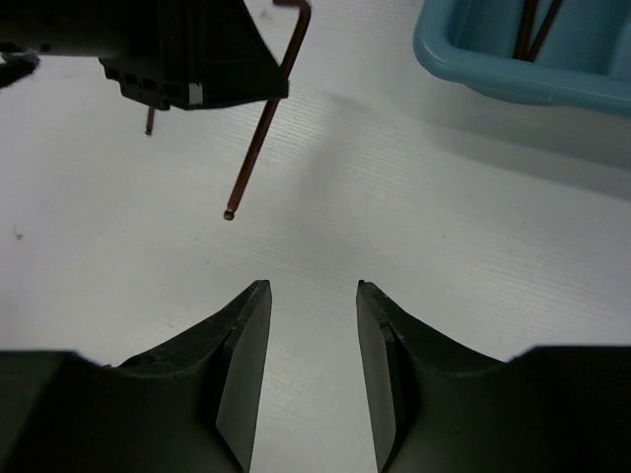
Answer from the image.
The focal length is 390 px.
I want to know how far point (389, 398) is from the camera. In millimetres, please. No need to be exact.
Answer:
79mm
Give me the depth of point (168, 165). In millimetres, please. No need to be exact.
Answer:
386mm
How far is point (53, 126) from me, looking through this camera in millimetres? No need to be exact.
Answer:
424mm
